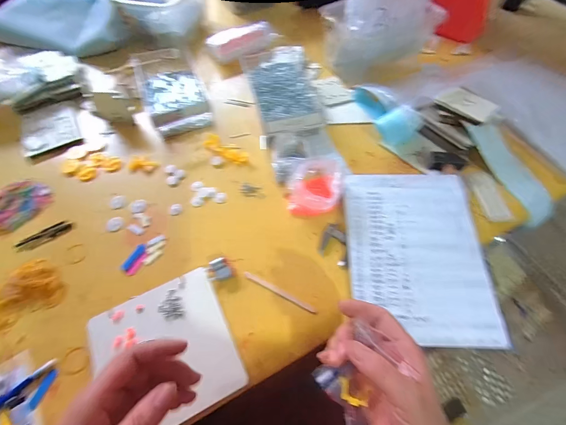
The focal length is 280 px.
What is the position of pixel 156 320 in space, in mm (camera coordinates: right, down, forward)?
(-183, 155, 401)

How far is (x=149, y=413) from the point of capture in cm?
22.2

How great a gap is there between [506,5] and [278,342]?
1.207 meters

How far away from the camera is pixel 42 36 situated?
2.549 ft

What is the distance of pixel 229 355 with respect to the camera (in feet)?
1.235

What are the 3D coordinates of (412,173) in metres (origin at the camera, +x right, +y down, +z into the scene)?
(0.243, -0.072, 0.520)

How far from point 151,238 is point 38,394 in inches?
9.51

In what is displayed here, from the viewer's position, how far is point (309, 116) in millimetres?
535

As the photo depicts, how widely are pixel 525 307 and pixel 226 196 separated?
2.733ft

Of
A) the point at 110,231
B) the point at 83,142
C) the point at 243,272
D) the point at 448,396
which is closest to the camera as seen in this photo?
the point at 243,272

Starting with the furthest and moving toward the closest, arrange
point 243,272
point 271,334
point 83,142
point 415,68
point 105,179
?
point 415,68
point 83,142
point 105,179
point 243,272
point 271,334

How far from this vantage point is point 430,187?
492 millimetres

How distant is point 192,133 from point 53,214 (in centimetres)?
30.1

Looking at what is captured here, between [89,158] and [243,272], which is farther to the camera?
[89,158]

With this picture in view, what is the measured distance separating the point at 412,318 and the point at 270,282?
209 mm

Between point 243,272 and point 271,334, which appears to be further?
point 243,272

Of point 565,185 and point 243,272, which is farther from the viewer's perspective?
point 565,185

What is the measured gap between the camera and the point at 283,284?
42.5cm

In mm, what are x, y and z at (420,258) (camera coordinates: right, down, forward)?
(214, 72, 430)

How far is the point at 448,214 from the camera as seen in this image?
463 millimetres

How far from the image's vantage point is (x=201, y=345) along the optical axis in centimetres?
38.4

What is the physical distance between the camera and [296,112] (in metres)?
0.576

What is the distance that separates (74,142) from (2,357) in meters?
0.432
